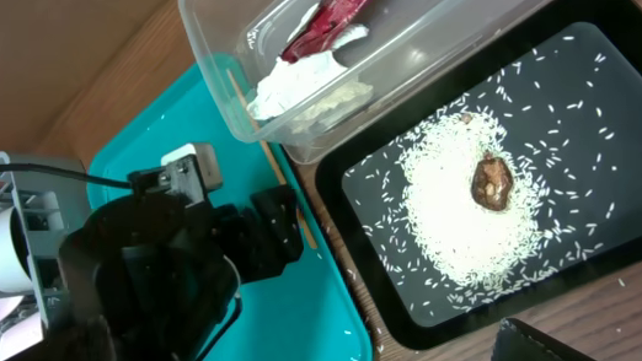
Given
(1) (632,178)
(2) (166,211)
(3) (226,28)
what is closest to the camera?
(2) (166,211)

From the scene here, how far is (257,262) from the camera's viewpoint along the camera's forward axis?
0.333 metres

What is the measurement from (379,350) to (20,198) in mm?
470

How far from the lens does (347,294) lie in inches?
14.80

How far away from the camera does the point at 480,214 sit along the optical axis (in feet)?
1.124

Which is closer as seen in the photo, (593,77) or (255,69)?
(593,77)

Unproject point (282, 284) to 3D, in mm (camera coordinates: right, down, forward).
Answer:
(-41, 110, 417)

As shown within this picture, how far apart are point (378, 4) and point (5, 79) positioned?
0.504 meters

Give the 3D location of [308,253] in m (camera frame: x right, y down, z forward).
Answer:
(-0.014, 0.075, 0.408)

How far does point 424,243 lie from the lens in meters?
0.359

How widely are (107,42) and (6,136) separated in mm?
237

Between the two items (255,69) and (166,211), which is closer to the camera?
(166,211)

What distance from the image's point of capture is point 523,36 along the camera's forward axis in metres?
0.343

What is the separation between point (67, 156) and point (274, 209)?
458 millimetres

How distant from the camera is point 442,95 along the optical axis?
0.368 m

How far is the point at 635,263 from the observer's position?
11.64 inches

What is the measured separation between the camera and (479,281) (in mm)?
337

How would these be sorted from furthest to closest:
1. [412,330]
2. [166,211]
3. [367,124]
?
[367,124]
[412,330]
[166,211]

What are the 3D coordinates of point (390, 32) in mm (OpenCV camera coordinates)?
(67, -145, 398)

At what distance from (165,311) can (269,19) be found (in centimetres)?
34.7

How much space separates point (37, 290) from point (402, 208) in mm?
426

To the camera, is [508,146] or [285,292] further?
[285,292]

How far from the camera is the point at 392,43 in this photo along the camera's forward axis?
0.302 m
